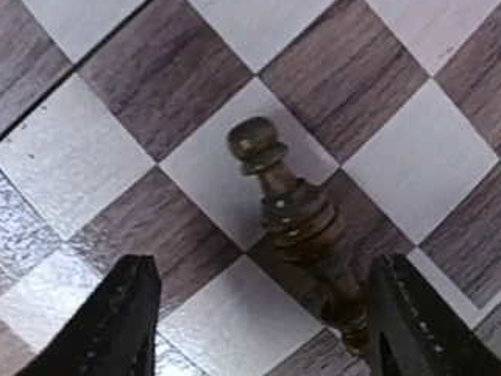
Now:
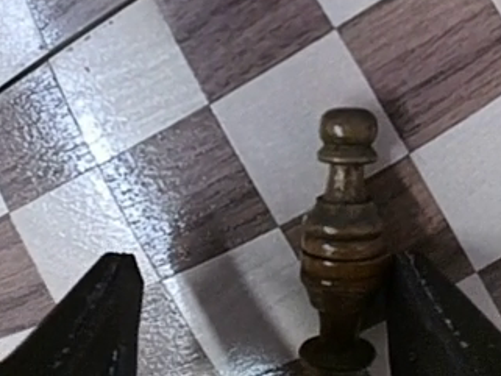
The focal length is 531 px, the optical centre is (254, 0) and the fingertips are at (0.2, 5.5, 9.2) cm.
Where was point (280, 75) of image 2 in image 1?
[215, 125]
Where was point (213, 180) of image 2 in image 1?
[177, 228]
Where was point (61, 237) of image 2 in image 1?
[47, 314]
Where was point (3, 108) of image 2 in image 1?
out of view
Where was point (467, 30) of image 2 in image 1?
[369, 53]
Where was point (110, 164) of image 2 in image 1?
[76, 238]
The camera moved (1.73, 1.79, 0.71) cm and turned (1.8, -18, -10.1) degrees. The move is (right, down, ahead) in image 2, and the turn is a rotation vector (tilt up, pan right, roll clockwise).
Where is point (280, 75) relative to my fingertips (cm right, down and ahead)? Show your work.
Same point in image 1: (215, 125)
Lens distortion: small
With the camera's turn undone = (215, 125) rotated by (-1.8, 18, 10.1) degrees = (360, 151)
Shift in x = 360 - 280 = 80 px
Pixels from centre = 360 - 254 = 106 px
Depth = (focal length · move right - pixels from centre · move ahead) / shift = (531 · 1.73 - 106 · 0.71) / 80 = (918.63 - 75.26) / 80 = 843.37 / 80 = 10.5 cm
Right of the camera = (x - centre x) · depth / focal length = (280 - 254) · 10.5 / 531 = 0.5 cm
Down from the camera = (y - centre y) · depth / focal length = (75 - 0) · 10.5 / 531 = 1.5 cm
From the fingertips = (right, down, depth) - fingertips = (0.5, 1.5, 10.5) - (0.2, 5.5, 9.2) = (0.3, -4.0, 1.3) cm
Between the fingers? no
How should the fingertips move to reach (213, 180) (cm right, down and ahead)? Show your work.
Same point in image 1: (177, 228)
Lens distortion: too large to triangulate
Estimated depth ≈ 10.7 cm
Right of the camera ≈ -0.9 cm
Down from the camera ≈ 3.8 cm
From the fingertips = (right, down, depth) - fingertips = (-0.9, 3.8, 10.7) - (0.2, 5.5, 9.2) = (-1.1, -1.7, 1.5) cm
Between the fingers? no
